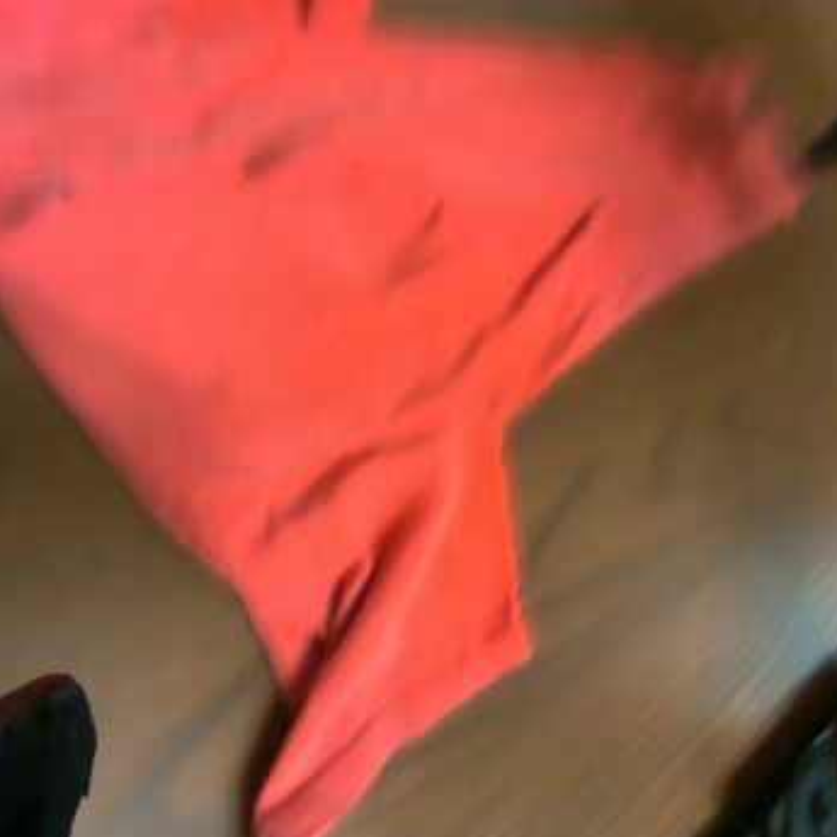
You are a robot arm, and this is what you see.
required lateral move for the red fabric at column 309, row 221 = left
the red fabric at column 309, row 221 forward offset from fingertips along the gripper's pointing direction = 332 mm
